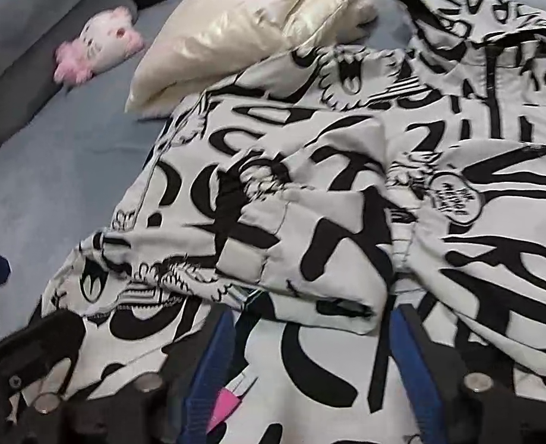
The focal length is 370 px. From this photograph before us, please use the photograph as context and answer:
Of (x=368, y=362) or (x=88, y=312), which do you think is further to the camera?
(x=88, y=312)

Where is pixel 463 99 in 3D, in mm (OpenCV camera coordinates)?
(194, -128, 324)

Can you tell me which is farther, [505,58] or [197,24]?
[197,24]

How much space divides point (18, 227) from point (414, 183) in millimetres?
489

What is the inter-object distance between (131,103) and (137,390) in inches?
19.24

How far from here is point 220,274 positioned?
0.240m

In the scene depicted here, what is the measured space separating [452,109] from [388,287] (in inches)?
8.45

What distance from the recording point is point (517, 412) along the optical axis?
5.9cm

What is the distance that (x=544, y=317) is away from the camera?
16.6 cm

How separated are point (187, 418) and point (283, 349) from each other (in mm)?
144

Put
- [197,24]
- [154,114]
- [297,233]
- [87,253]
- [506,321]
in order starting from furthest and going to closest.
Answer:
[154,114]
[197,24]
[87,253]
[297,233]
[506,321]

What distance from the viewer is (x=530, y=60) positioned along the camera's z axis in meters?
0.314

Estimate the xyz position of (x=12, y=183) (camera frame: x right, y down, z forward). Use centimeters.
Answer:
(-46.2, -6.4, 51.6)

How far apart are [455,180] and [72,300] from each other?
0.333 m

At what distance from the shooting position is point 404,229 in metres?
0.237

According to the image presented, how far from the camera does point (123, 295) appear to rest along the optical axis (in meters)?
0.268

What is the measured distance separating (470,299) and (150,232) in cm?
23.4

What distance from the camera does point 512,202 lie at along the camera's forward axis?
0.230m

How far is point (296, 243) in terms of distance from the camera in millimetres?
226

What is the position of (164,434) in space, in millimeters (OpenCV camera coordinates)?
(-24, 45, 66)

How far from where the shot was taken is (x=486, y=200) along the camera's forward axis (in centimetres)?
23.9

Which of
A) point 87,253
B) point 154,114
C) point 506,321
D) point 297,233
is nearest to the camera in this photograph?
point 506,321

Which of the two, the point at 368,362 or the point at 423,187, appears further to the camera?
the point at 423,187
